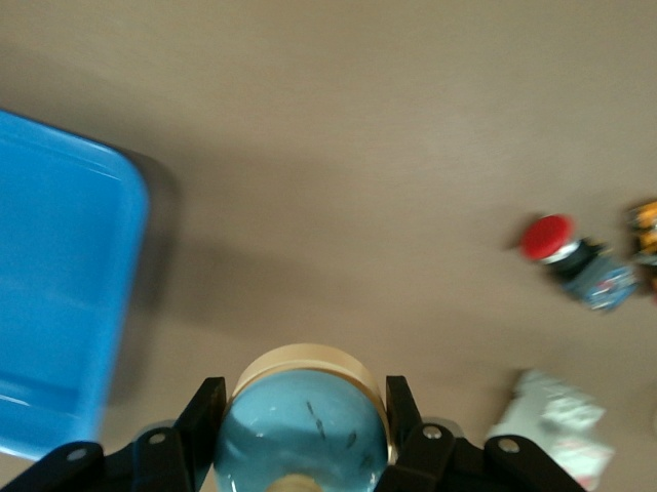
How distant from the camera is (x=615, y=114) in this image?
0.281 meters

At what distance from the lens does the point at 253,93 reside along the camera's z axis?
0.916 ft

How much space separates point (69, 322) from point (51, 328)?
1.6cm

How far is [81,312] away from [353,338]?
21.9 centimetres

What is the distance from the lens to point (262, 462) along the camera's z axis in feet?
0.394

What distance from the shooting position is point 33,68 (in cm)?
27.5

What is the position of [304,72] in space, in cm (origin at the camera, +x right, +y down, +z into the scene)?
(-1.8, -12.2, 27.6)

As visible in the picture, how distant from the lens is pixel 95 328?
0.318m

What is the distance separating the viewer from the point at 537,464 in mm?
96

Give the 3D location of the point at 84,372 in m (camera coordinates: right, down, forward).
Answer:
(-0.206, 0.105, 0.329)

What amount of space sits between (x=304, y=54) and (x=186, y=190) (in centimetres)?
12.9

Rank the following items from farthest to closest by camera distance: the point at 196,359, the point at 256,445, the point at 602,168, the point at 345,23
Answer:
the point at 196,359, the point at 602,168, the point at 345,23, the point at 256,445

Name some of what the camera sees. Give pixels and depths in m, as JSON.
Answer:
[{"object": "crumpled white packet", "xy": [554, 420], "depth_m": 0.289}]

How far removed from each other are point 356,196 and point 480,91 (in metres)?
0.114

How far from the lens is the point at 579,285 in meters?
0.283

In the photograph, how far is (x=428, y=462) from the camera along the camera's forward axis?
0.319 feet

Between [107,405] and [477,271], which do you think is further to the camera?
[107,405]

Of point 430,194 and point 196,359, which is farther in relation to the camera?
point 196,359
